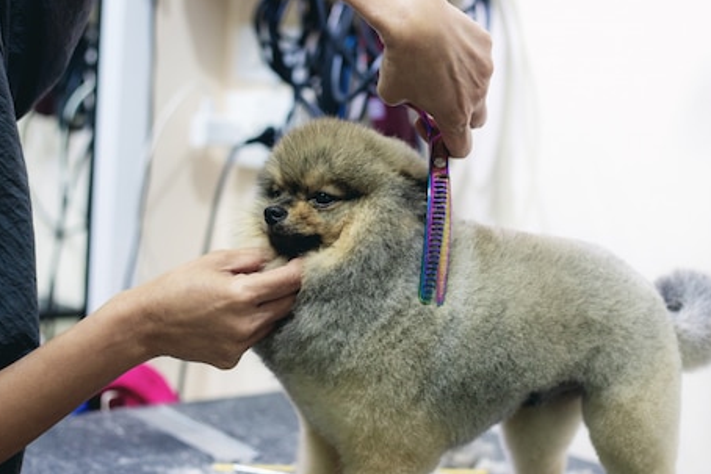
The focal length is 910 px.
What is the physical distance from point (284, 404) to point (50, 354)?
85 cm

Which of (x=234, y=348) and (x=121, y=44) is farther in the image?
(x=121, y=44)

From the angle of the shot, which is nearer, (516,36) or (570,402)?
(570,402)

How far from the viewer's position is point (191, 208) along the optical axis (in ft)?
6.15

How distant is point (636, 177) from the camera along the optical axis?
113 centimetres

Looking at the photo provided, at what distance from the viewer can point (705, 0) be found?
1.04m

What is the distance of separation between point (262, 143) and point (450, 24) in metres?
0.84

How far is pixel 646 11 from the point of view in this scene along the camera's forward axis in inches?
43.3

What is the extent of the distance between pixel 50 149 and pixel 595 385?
4.79 feet

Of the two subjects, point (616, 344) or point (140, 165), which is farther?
point (140, 165)

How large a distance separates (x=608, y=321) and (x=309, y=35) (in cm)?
90

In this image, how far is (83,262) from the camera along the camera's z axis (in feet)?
6.18

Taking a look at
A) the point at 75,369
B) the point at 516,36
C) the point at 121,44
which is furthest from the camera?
the point at 121,44

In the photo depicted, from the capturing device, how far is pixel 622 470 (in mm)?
775

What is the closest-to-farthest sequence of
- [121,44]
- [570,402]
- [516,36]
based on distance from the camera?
[570,402]
[516,36]
[121,44]

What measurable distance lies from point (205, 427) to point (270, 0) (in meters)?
0.67

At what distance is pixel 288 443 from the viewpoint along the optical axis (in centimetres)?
129

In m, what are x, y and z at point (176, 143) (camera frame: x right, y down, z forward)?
(-0.36, -0.19, 1.85)

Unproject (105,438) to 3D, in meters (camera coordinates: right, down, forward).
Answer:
(-0.34, 0.27, 1.26)

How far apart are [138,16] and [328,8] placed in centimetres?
45

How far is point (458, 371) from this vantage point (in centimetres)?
73

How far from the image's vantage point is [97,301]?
1817mm

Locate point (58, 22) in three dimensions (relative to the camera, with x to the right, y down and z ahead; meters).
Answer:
(-0.26, -0.19, 0.80)
